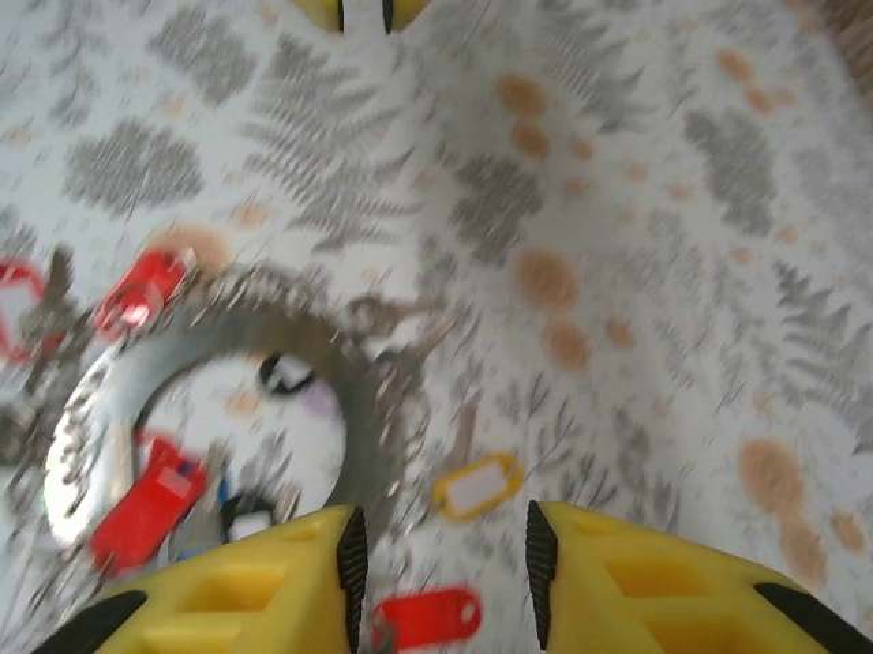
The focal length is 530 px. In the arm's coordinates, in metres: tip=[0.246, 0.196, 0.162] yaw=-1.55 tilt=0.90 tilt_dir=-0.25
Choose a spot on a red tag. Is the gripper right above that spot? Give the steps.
Red tag: at (441, 616)
Where the gripper would land: (331, 551)
Offset right in the image ≈ 0.047 m
Offset up in the image ≈ -0.027 m
Image right, in the arm's axes = (cos(yaw), sin(yaw)) = (cos(-1.55), sin(-1.55)) = (0.021, -1.000)
Image up, in the arm's axes = (-sin(yaw), cos(yaw)) = (1.000, 0.021)
Move = offset right × image right + offset up × image up = 0.047 × (0.021, -1.000) + (-0.027) × (1.000, 0.021) = (-0.026, -0.048) m
New position = tip + move = (0.246, 0.196) + (-0.026, -0.048) = (0.220, 0.148) m
Length of the move = √((-0.026)² + (-0.048)²) = 0.055 m
Lined up (within 0.02 m)? 0.055 ≥ 0.02, so no
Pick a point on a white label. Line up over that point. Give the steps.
White label: at (483, 484)
Where the gripper would land: (331, 551)
Offset right in the image ≈ 0.070 m
Offset up in the image ≈ 0.029 m
Image right, in the arm's axes = (cos(yaw), sin(yaw)) = (cos(-1.55), sin(-1.55)) = (0.021, -1.000)
Image up, in the arm's axes = (-sin(yaw), cos(yaw)) = (1.000, 0.021)
Move = offset right × image right + offset up × image up = 0.070 × (0.021, -1.000) + 0.029 × (1.000, 0.021) = (0.030, -0.069) m
New position = tip + move = (0.246, 0.196) + (0.030, -0.069) = (0.276, 0.127) m
Length of the move = √(0.030² + (-0.069)²) = 0.075 m
Lined up to begin with (within 0.02 m)? 0.075 ≥ 0.02, so no
